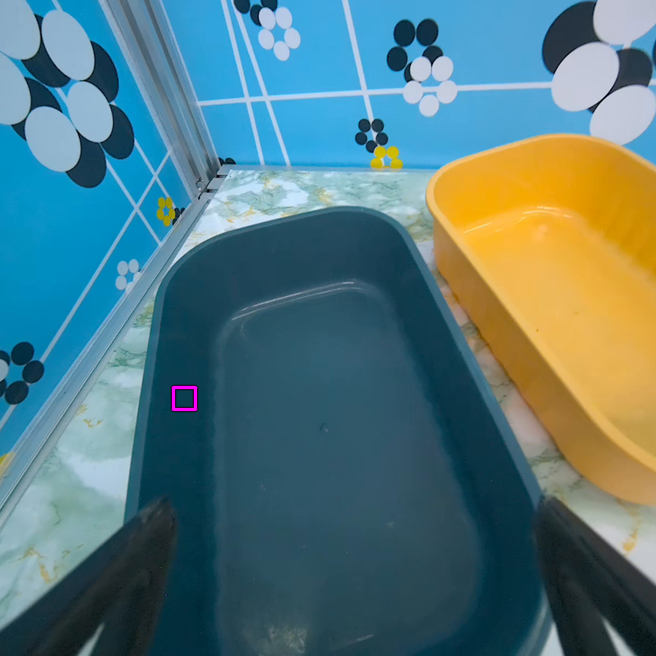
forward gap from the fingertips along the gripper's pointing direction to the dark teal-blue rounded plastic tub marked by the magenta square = 0.11 m
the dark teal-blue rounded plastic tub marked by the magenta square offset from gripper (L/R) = Left: 0.10 m
